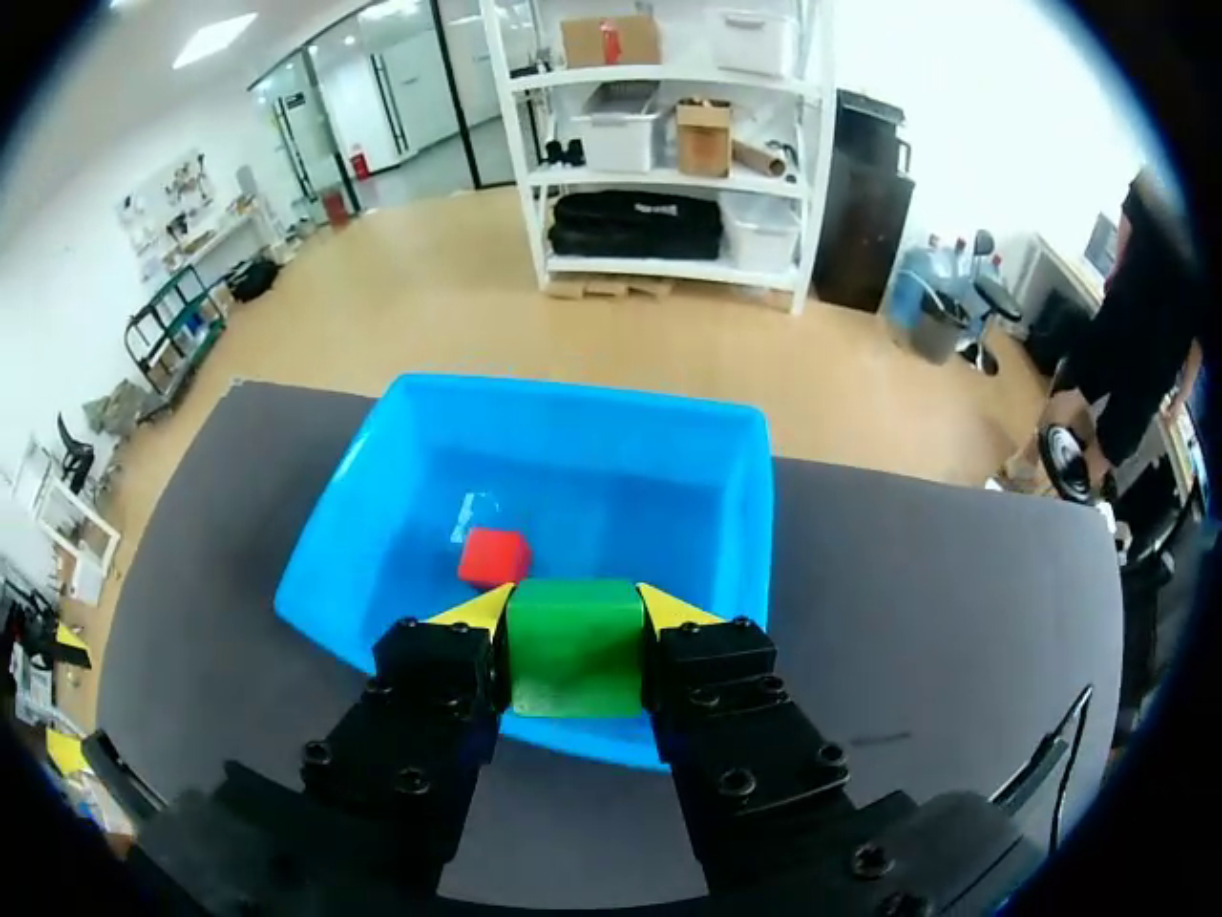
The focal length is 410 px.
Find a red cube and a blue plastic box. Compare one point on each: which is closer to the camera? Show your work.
Red cube: pixel (493, 554), depth ~ 20.5 cm
Blue plastic box: pixel (625, 486), depth ~ 25.7 cm
Depths: 20.5 < 25.7
Answer: red cube
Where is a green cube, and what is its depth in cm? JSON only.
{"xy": [575, 635], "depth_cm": 9.3}
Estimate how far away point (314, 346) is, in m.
1.765
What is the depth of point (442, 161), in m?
2.710
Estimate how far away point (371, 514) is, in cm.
22.5
